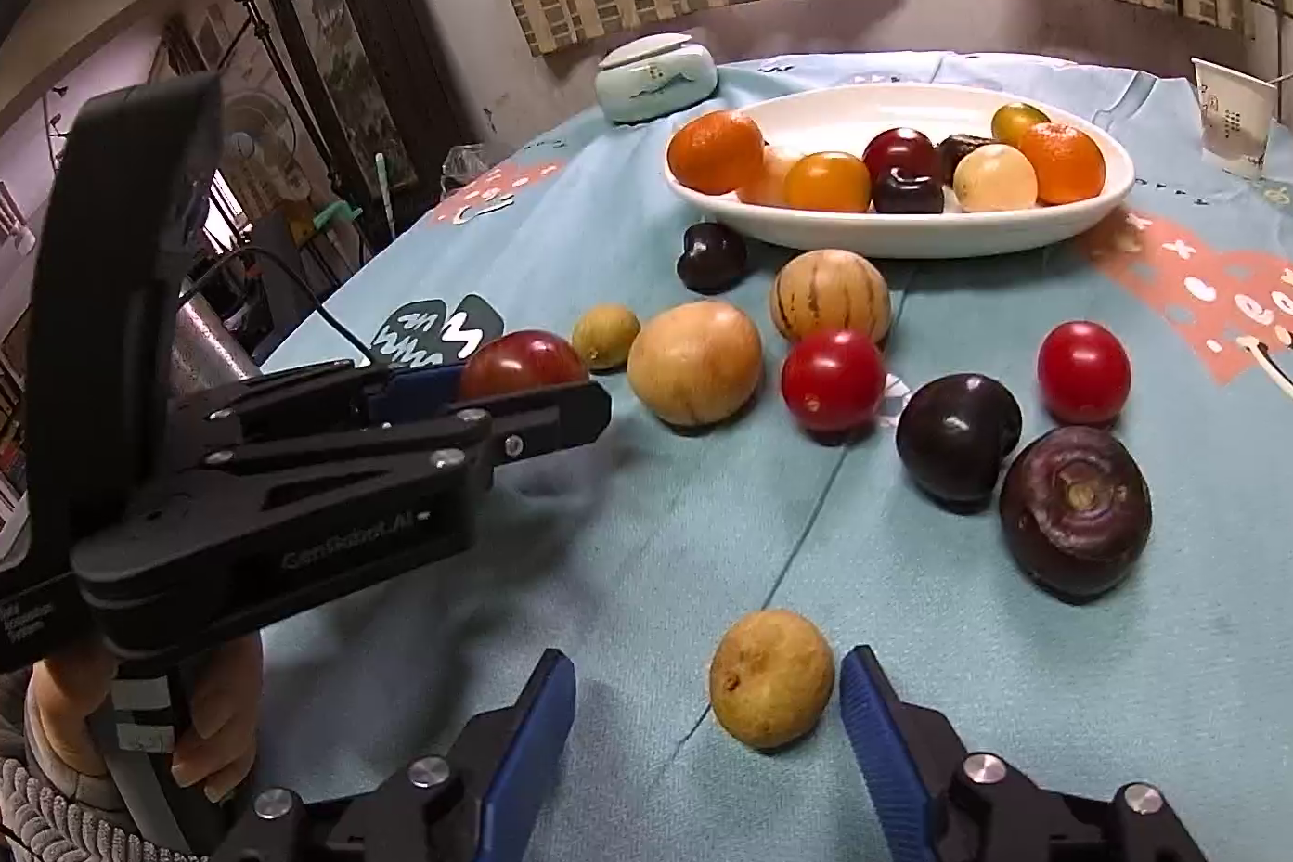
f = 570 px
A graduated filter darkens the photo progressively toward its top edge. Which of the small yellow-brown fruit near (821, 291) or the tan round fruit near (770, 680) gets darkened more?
the small yellow-brown fruit
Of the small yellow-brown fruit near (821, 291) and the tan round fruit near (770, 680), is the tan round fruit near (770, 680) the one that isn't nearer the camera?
no
